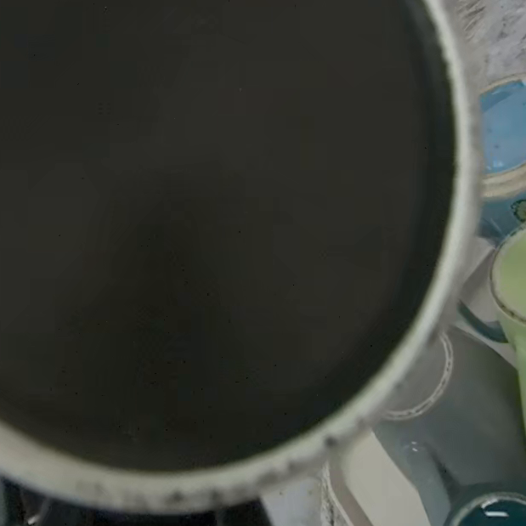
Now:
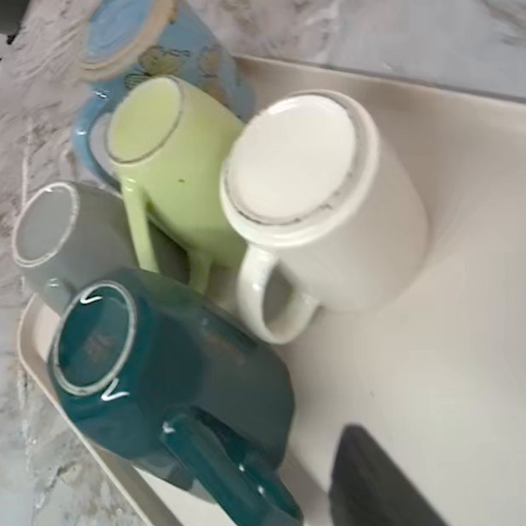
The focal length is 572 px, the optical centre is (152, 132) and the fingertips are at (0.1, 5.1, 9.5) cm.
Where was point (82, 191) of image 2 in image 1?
[454, 339]
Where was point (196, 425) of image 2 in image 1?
out of view
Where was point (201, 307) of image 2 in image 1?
out of view
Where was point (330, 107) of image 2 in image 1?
out of view
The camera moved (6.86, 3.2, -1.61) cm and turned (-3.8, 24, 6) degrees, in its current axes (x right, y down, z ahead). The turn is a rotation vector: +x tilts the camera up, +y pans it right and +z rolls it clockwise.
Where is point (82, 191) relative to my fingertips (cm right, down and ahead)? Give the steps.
Match in image 1: (454, 339)
Lens distortion: small
Without the rotation = (454, 339) rotated by (3.8, -24, -6) degrees = (203, 259)
Shift in x = 203 - 82 = 121 px
Pixels from centre = 203 - 152 = 51 px
Depth = (focal length × move right - pixels from centre × move ahead) / shift = (572 × 6.86 - 51 × (-1.61)) / 121 = (3923.92 - (-82.11)) / 121 = 4006.03 / 121 = 33.1 cm
Right of the camera ≈ -4.1 cm
Down from the camera ≈ 3.2 cm
From the fingertips = (right, down, depth) - fingertips = (-4.1, 3.2, 33.1) - (0.1, 5.1, 9.5) = (-4.2, -1.9, 23.6) cm
Between the fingers? no
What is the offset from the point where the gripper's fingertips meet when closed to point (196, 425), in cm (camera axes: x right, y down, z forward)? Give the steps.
Match in image 1: out of view, so can't triangulate
Depth by eye ≈ 23.6 cm
Right of the camera ≈ 1.8 cm
Down from the camera ≈ 11.3 cm
From the fingertips = (right, down, depth) - fingertips = (1.8, 11.3, 23.6) - (0.1, 5.1, 9.5) = (1.7, 6.2, 14.1) cm
Between the fingers? no
